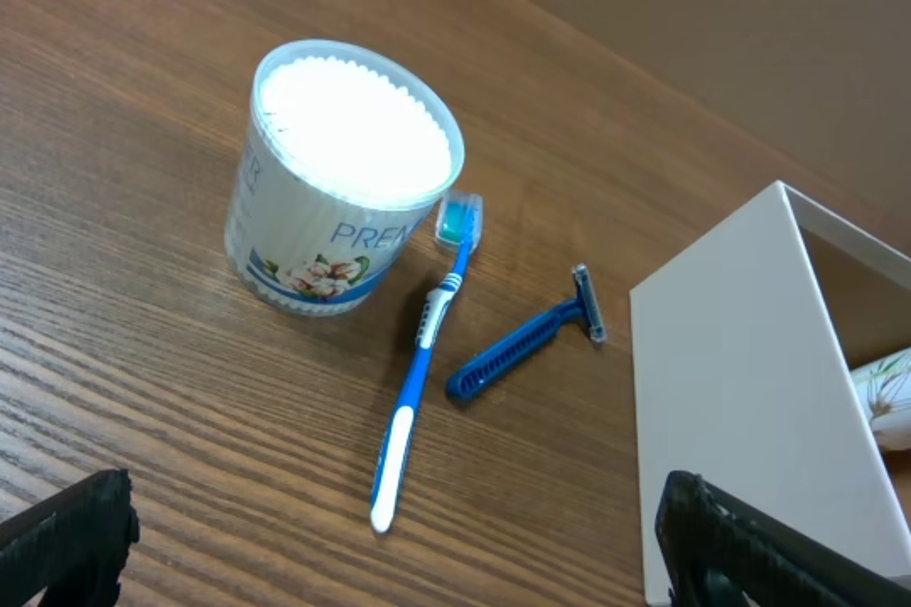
Prompt: Give the true size of the white-lidded jar along its longest axis. Use a full sentence.
Response: At its longest, the white-lidded jar measures roughly 10.8 cm.

Prompt: Find the distance between the white-lidded jar and the camera. Use a full sentence.
Response: From where the picture was taken, the white-lidded jar is about 19.2 cm away.

Prompt: Could you tell me the width of the white-lidded jar? Use a full sentence.
Response: The true width of the white-lidded jar is 7.0 cm.

Prompt: Please report the distance between the lens and the toothbrush located at (459, 211). Use a full sentence.
Response: The camera sees the toothbrush located at (459, 211) at a depth of 30.1 cm.

Prompt: Estimate how far the toothbrush located at (459, 211) lies from the white-lidded jar located at (321, 226) in the physical scene. Use a full sentence.
Response: The segment joining the white-lidded jar located at (321, 226) and the toothbrush located at (459, 211) has a length of 12.7 cm.

